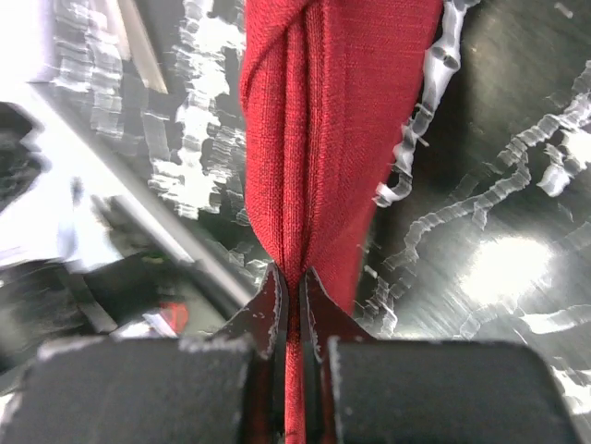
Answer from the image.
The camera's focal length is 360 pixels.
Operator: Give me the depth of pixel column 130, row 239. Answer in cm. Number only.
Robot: 39.6
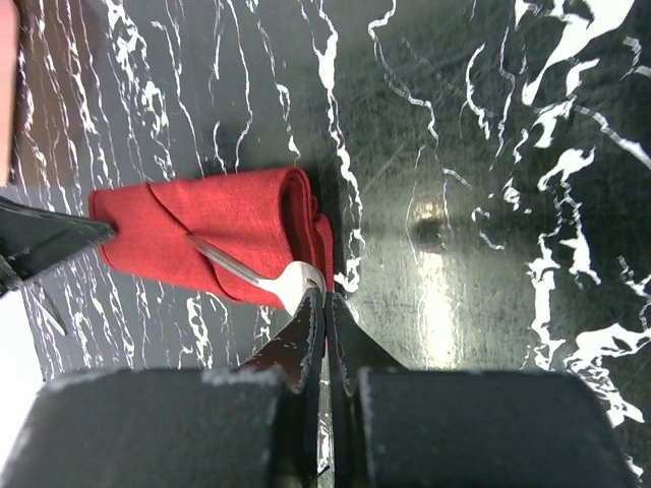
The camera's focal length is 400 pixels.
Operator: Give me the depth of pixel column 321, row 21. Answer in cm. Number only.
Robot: 22.3
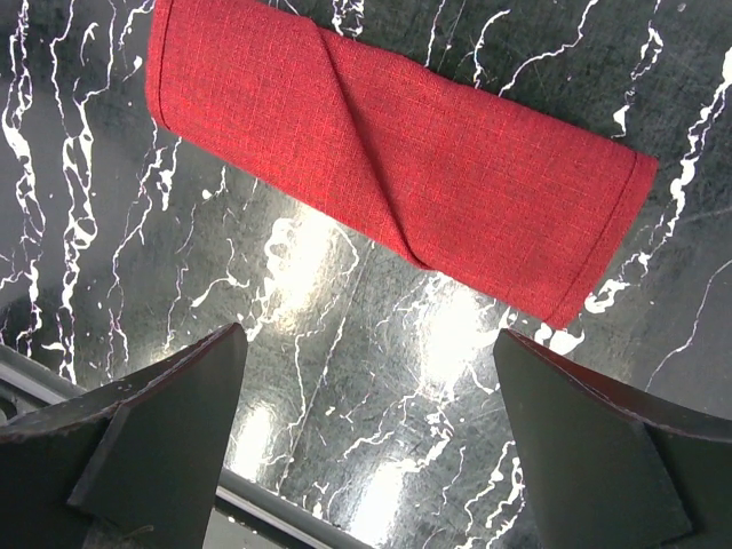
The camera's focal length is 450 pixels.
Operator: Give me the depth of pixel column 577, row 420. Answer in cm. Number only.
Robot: 8.9
